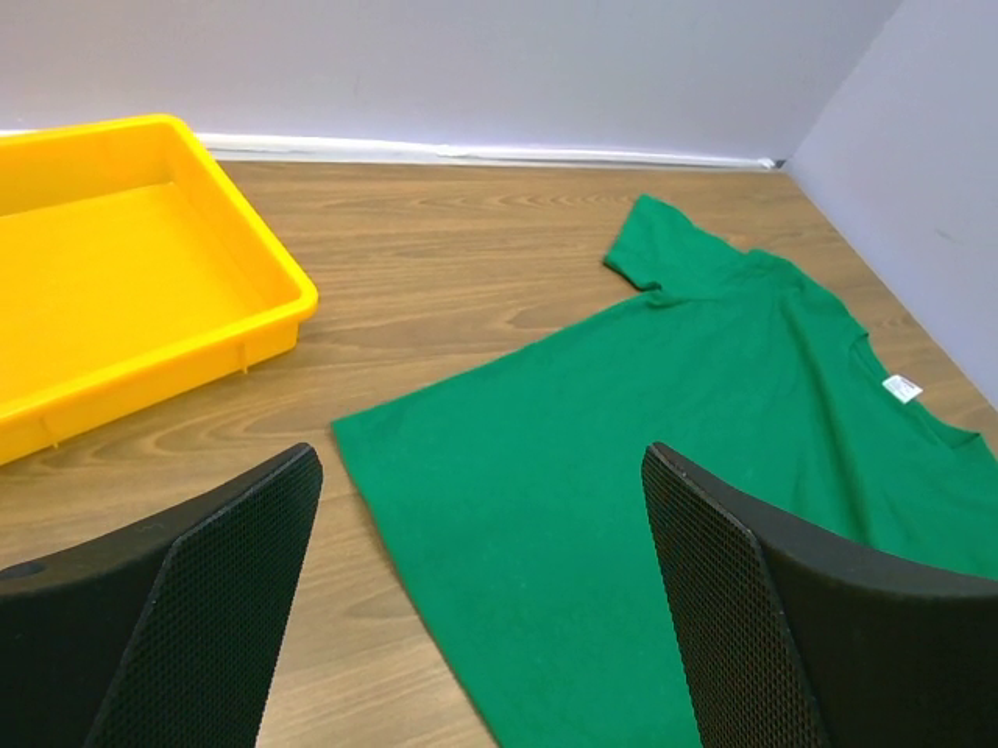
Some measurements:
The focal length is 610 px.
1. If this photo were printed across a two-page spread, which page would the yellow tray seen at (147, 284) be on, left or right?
left
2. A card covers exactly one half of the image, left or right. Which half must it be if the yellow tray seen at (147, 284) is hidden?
left
